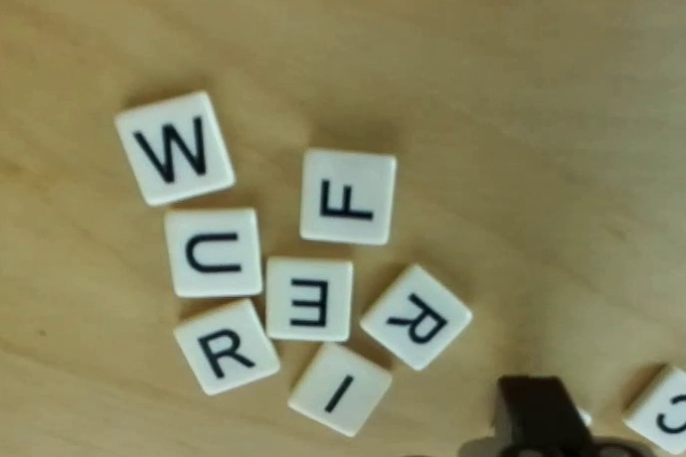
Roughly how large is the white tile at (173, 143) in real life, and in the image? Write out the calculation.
Real size ≈ 1.9 cm
Edge pixels: (160, 101), (190, 197)
Apparent size = √((190 - 160)² + (197 - 101)²) = 101 px
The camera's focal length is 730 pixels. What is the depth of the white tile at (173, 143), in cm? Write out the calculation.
Distance from the camera = focal length · real size / apparent size = 730 · 1.9 / 101 = 13.7 cm
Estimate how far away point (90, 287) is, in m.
0.159
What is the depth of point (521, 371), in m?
0.175
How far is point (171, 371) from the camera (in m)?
0.168
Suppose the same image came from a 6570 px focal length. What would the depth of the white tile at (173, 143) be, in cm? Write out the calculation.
Distance from the camera = focal length · real size / apparent size = 6570 · 1.9 / 101 = 123.6 cm
